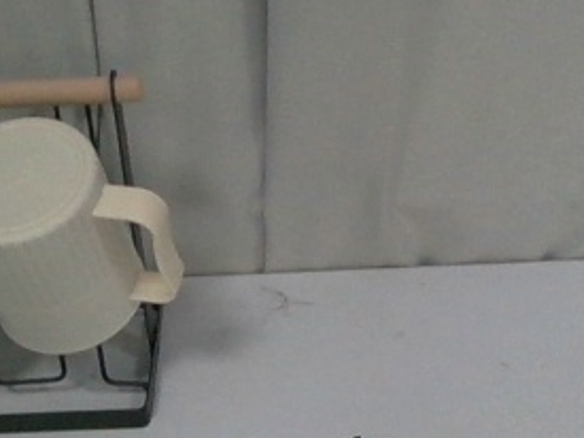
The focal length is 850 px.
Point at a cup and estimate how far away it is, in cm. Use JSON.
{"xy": [35, 215], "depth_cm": 36.2}
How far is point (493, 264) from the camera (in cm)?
59.9
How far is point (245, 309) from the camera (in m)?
0.562
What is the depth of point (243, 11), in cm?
46.9
